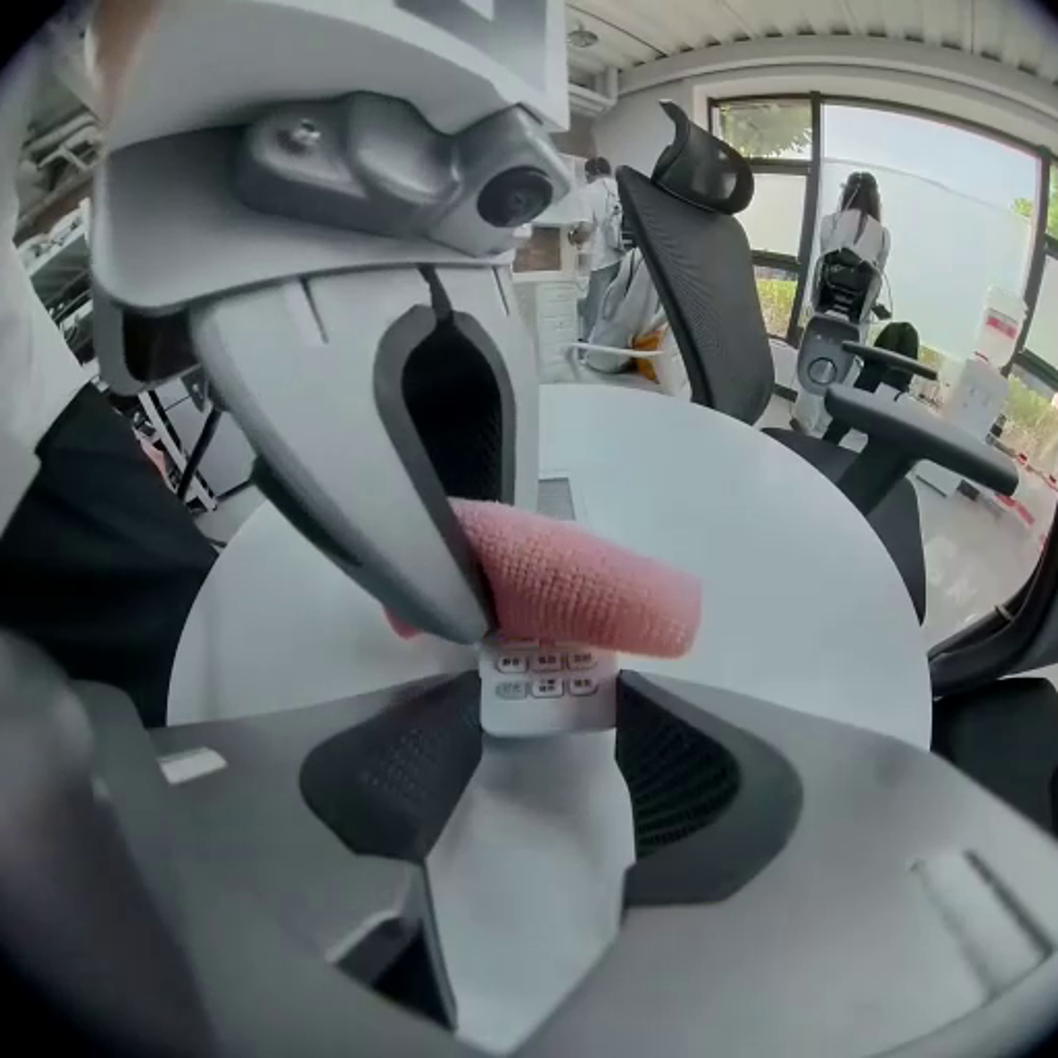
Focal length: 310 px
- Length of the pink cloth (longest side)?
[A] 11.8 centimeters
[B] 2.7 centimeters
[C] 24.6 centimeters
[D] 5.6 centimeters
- [D] 5.6 centimeters
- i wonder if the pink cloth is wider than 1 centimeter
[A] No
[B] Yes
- [B] Yes
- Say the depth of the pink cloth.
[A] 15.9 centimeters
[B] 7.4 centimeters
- [B] 7.4 centimeters
